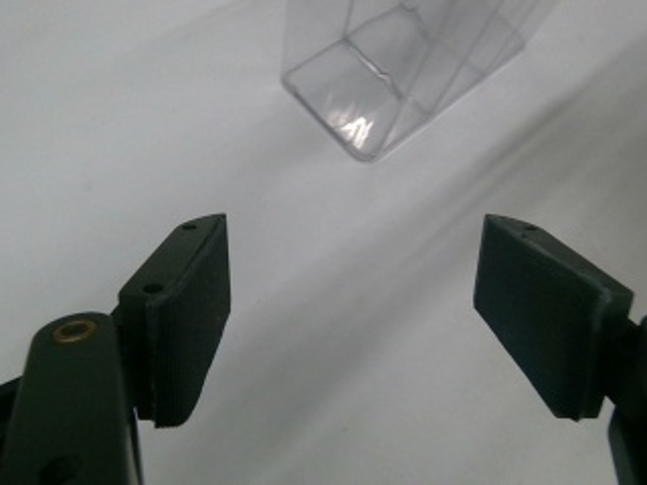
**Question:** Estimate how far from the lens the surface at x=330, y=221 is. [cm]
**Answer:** 18.0 centimeters from the camera.

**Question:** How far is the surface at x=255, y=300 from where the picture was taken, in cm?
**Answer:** Looks like 16.4 centimeters.

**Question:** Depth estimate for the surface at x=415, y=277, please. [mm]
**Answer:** Close to 176 millimeters.

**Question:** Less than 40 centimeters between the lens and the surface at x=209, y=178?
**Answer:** Yes.

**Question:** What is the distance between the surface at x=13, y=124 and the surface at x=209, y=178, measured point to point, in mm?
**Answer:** Somewhere around 81 millimeters.

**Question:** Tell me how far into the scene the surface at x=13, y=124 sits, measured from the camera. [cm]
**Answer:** Looks like 17.5 centimeters.

